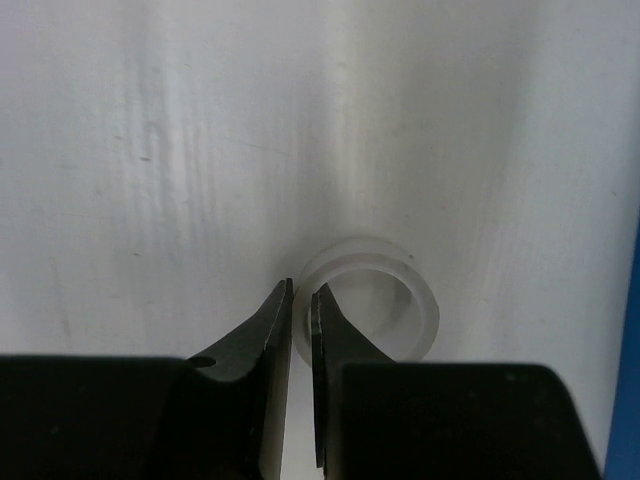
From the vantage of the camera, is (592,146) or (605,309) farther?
(605,309)

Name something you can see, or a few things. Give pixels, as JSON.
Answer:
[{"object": "white ring", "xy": [400, 285]}]

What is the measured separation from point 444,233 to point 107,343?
0.444 feet

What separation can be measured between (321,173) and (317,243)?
26mm

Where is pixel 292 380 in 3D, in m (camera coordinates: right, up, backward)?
(-0.011, -0.055, -0.161)

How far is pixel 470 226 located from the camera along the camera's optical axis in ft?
0.485

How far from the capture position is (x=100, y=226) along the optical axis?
0.136 meters

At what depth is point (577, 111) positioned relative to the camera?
13.8 centimetres

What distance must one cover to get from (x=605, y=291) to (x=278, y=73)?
0.512 ft

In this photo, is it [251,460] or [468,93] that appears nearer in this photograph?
[251,460]

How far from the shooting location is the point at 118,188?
0.435 feet

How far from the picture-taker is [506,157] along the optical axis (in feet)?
0.462

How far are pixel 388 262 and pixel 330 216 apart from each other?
0.090 ft

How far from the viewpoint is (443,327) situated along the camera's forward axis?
16.0 cm

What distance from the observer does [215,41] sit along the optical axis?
0.399 ft

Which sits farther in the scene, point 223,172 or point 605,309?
point 605,309

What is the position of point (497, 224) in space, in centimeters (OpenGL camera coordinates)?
(6.7, 0.8, -14.8)

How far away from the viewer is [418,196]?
14.2cm
